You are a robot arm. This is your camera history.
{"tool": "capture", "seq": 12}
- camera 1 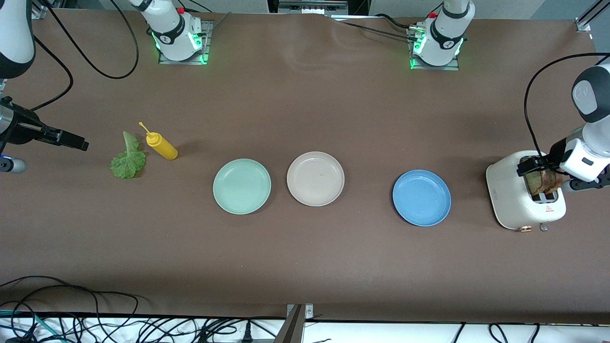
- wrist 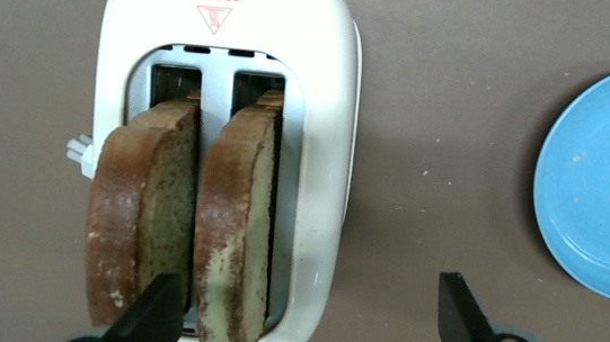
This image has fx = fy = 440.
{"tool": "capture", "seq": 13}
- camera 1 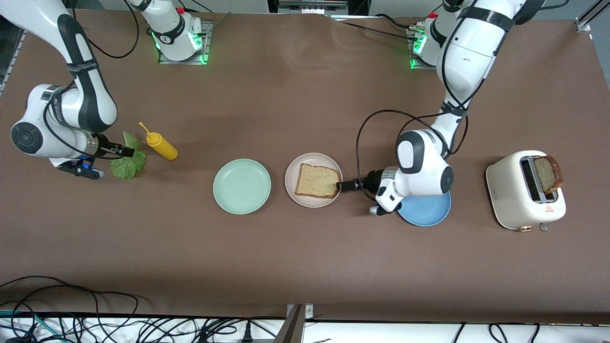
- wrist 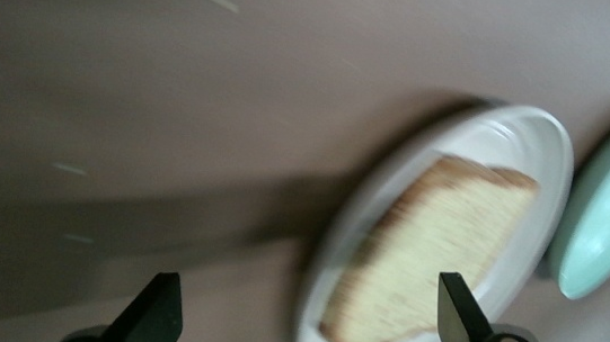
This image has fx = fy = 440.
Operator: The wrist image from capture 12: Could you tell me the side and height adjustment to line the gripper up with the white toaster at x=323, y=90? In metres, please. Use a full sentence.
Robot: The alignment correction needed for the white toaster at x=323, y=90 in the tool frame is 0.003 m to the right and 0.071 m up.
